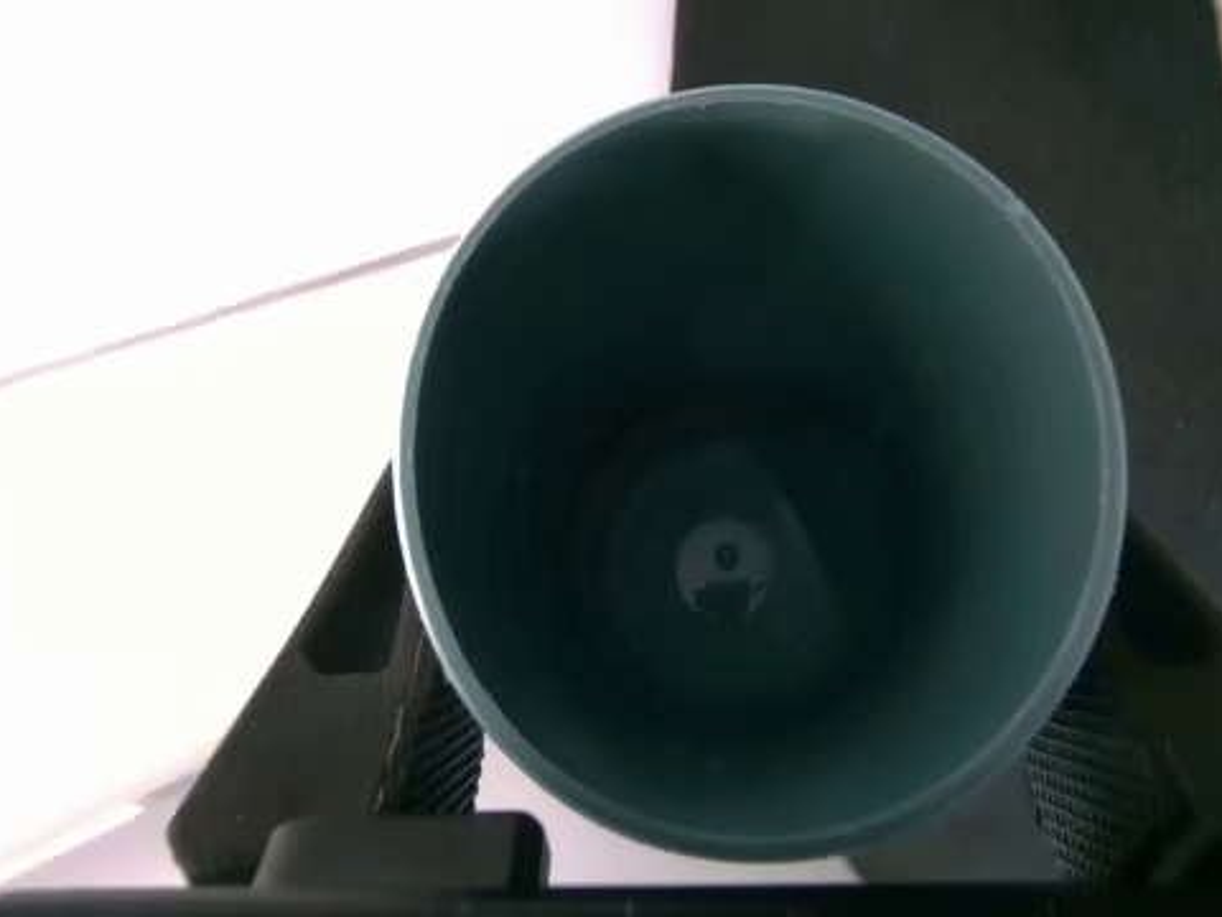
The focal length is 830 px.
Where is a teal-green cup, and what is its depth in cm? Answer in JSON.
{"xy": [757, 462], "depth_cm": 14.5}
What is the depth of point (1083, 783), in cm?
8.5
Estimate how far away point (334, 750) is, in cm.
7.5
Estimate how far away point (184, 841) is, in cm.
6.8
